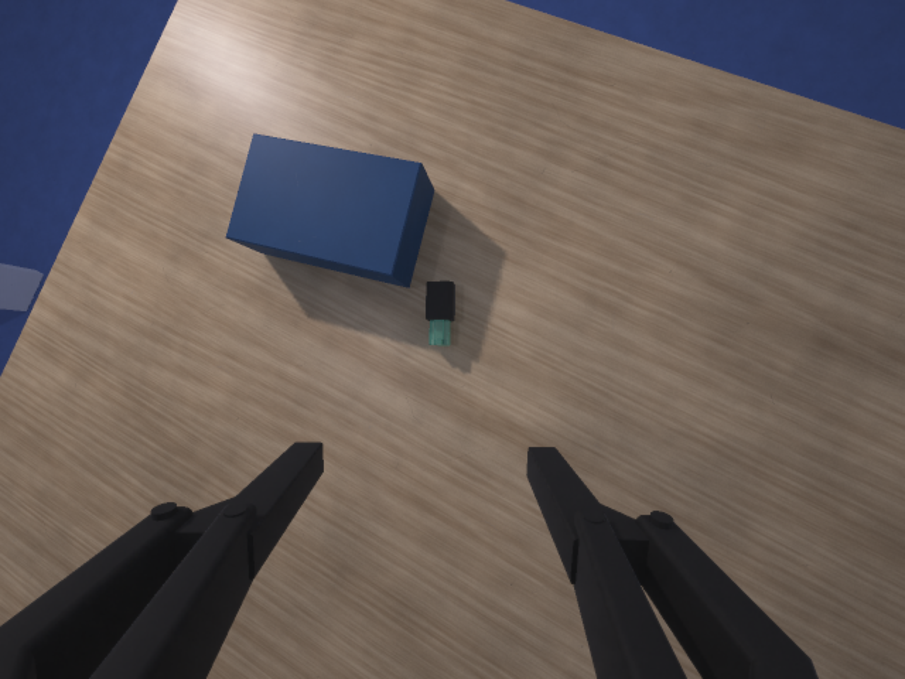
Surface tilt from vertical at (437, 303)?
approx. 90°
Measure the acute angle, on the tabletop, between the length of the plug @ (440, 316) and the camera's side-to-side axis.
approx. 89°
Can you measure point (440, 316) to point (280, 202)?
approx. 4.4 inches
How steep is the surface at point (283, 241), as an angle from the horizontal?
approx. 1°
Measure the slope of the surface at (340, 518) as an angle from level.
approx. 0°
